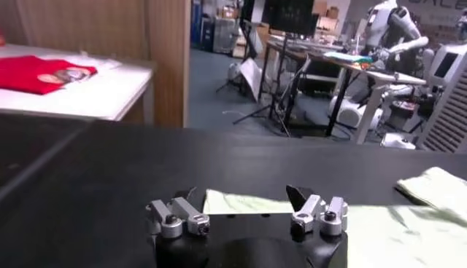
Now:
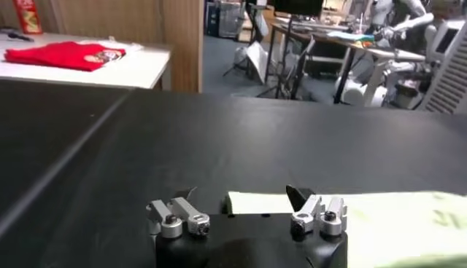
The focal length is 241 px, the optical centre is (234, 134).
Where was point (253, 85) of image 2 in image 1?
[246, 102]
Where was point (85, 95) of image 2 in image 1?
[19, 131]
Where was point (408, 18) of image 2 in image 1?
[402, 40]
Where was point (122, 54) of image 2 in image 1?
[92, 72]
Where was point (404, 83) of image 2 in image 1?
[399, 104]
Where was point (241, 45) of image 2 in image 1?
[235, 61]
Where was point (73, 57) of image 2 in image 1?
[27, 75]
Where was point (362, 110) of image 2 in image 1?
[377, 151]
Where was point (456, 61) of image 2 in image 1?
[461, 88]
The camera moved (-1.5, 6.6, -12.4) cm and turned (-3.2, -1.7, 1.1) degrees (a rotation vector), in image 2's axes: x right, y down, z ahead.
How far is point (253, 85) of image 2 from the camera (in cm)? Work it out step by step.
In image 1: (246, 102)
Lens distortion: small
Corrected for the turn = (246, 102) rotated by (3.2, 1.7, -1.1) degrees = (253, 88)
Shift in y = 88 - 85 = 3 px, too small to triangulate
Estimated depth ≈ 317.0 cm
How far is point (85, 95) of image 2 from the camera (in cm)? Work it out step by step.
In image 1: (19, 131)
Lens distortion: small
Corrected for the turn = (19, 131) rotated by (3.2, 1.7, -1.1) degrees = (31, 122)
Shift in x = 31 - 85 = -54 px
Pixels from centre = 31 - 234 = -203 px
Depth = (focal length * move right - pixels from centre * move ahead) / shift = (241 * (-1.5) - (-203) * (-12.4)) / (-54) = (-361.5 - 2517.2) / (-54) = -2878.7 / (-54) = 53.3 cm
